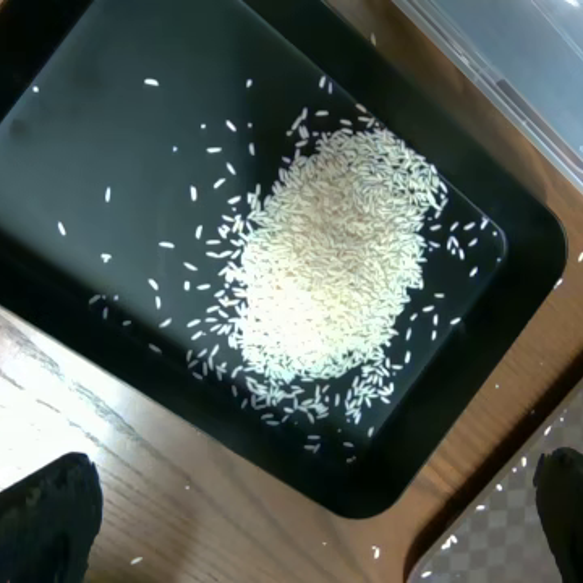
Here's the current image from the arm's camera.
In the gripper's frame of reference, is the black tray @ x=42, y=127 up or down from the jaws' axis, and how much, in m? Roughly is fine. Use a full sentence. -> The up/down move of the end effector in its own frame that lines it up with the black tray @ x=42, y=127 is 0.03 metres up.
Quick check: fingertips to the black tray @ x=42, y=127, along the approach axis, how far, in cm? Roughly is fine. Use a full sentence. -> The black tray @ x=42, y=127 lies ahead of the gripper tips, along the gripper axis, by 18 centimetres.
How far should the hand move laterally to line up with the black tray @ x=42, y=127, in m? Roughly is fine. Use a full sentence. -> Taken left-right from the claw, the black tray @ x=42, y=127 is located 0.13 metres left.
